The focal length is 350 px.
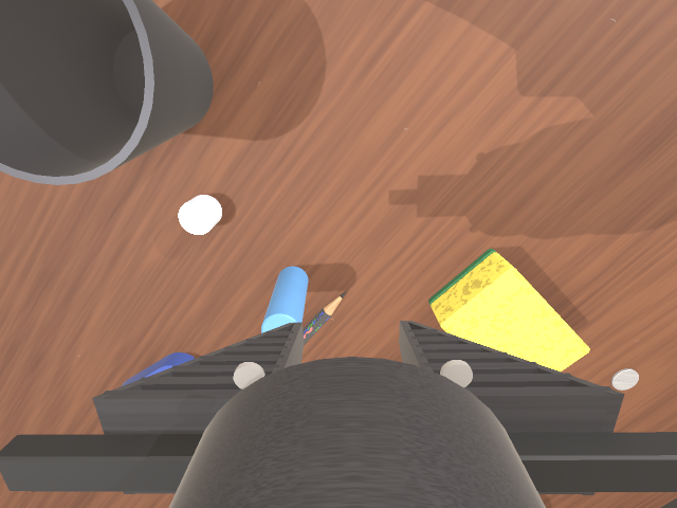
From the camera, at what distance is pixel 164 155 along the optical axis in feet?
0.738

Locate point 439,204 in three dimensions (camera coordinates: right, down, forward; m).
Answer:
(0.068, -0.033, 0.239)

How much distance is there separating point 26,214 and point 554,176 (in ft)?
1.155

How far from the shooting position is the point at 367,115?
218mm

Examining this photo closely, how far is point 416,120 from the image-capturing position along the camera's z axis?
21.9 cm

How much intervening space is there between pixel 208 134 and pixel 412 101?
0.127 m

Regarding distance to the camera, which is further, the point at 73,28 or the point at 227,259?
the point at 227,259

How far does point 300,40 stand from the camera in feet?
0.663

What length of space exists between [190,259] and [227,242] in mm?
30

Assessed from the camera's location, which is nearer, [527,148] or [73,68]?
[73,68]

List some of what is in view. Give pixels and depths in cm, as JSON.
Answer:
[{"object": "cup", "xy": [93, 86], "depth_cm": 19.0}, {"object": "cap", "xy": [200, 214], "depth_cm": 22.1}, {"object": "sponge", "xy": [506, 314], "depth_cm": 23.0}, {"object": "pencil", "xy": [321, 319], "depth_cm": 26.1}, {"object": "cylinder", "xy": [287, 298], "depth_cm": 21.0}, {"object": "coin", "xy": [624, 379], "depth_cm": 29.5}]

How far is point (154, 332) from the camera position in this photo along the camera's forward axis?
0.901ft

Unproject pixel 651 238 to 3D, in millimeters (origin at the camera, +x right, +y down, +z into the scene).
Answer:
(220, -11, 250)

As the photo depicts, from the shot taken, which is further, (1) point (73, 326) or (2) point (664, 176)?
(1) point (73, 326)

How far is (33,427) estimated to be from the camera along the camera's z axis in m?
0.310

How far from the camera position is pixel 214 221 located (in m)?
0.223

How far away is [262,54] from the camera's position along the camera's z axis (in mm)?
204

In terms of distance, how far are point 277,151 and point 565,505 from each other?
1.428 ft
